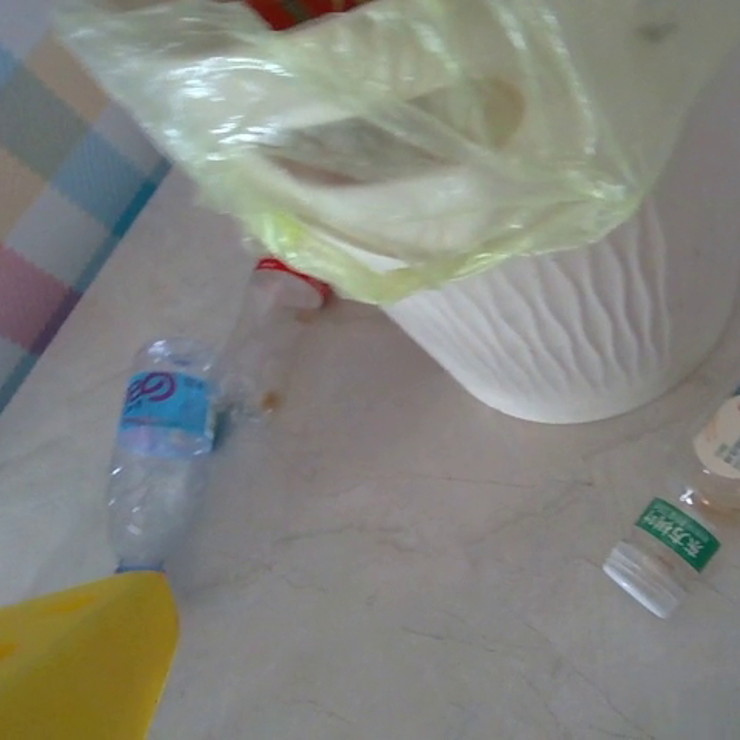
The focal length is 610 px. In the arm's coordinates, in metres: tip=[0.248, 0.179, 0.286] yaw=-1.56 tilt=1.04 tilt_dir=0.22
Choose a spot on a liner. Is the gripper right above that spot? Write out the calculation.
Liner: at (423, 154)
Spot straight below the gripper: (647, 694)
Offset right in the picture ~ -0.014 m
Offset up in the picture ~ 0.113 m
Picture right, in the arm's axes = (cos(yaw), sin(yaw)) = (cos(-1.56), sin(-1.56)) = (0.011, -1.000)
Picture up, in the arm's axes = (-sin(yaw), cos(yaw)) = (1.000, 0.011)
Move = offset right * picture right + offset up * picture up = -0.014 * (0.011, -1.000) + 0.113 * (1.000, 0.011) = (0.113, 0.015) m
New position = tip + move = (0.248, 0.179) + (0.113, 0.015) = (0.361, 0.194) m
Distance to move = sqrt(0.113**2 + 0.015**2) = 0.114 m
Lined up (within 0.02 m)? 0.114 >= 0.02, so no
